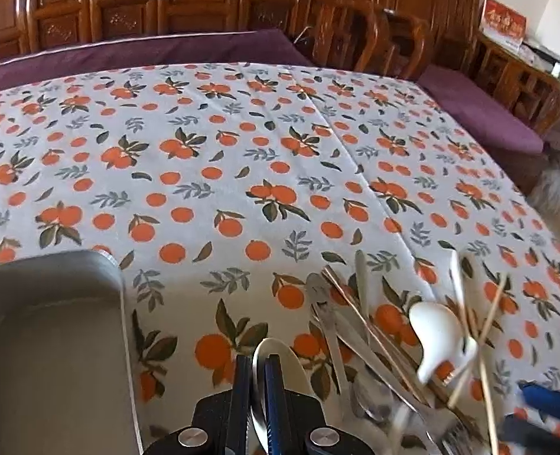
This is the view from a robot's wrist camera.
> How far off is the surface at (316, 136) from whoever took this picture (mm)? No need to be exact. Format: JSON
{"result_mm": 453}
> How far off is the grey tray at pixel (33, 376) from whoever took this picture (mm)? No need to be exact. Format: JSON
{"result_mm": 188}
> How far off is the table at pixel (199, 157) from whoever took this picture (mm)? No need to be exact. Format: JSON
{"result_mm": 382}
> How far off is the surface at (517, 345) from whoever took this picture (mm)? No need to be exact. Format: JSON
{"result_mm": 281}
